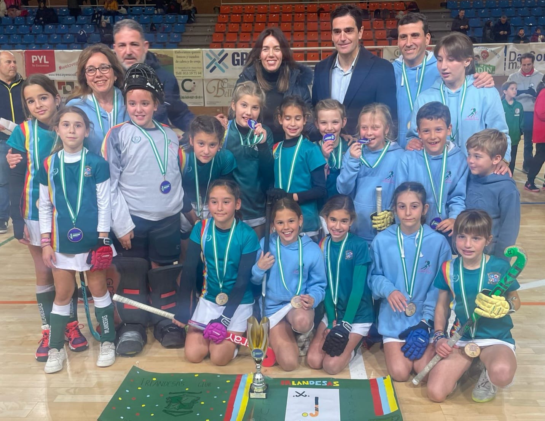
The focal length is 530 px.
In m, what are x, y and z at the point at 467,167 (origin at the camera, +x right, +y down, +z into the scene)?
(1.03, -0.23, 2.79)

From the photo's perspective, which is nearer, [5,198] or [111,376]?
[111,376]

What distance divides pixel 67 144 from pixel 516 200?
7.54 ft

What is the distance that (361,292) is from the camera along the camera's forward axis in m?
2.77

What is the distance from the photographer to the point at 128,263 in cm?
295

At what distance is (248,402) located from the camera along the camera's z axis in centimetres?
242

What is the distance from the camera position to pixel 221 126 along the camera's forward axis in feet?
9.53

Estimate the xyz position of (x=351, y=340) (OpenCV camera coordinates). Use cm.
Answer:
(42, 69, 279)

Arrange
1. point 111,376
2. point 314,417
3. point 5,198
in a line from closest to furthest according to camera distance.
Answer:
point 314,417, point 111,376, point 5,198

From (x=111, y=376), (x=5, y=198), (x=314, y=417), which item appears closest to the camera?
(x=314, y=417)

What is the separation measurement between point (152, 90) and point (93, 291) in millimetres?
1112

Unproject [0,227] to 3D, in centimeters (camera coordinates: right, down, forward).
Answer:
(-272, 17, 526)

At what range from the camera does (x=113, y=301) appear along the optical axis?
311 centimetres

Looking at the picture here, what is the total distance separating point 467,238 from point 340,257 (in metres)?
0.66

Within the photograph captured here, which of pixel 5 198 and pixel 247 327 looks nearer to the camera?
pixel 247 327

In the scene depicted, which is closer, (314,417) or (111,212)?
(314,417)

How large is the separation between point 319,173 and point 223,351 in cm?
111

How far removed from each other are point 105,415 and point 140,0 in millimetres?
12682

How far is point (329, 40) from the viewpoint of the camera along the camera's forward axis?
8.60m

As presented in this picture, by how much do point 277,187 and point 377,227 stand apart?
0.61 metres

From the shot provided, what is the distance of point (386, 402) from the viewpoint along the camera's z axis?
7.88 ft

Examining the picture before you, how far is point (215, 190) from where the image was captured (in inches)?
110

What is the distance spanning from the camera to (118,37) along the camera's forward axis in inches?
118
